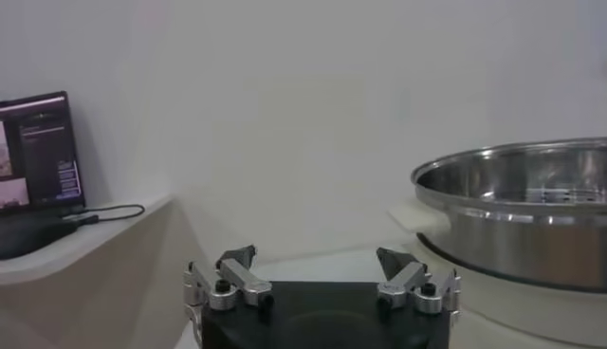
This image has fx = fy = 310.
The photo places the spot at (x=62, y=191) at a depth of 27.4 inches.
Of the two, the spot at (x=486, y=195) and the spot at (x=386, y=67), the one nearest the camera is the spot at (x=486, y=195).
The photo places the spot at (x=246, y=97) at a depth of 26.6 inches.
From the viewpoint of this photo, the spot at (x=134, y=145) is 27.9 inches away.
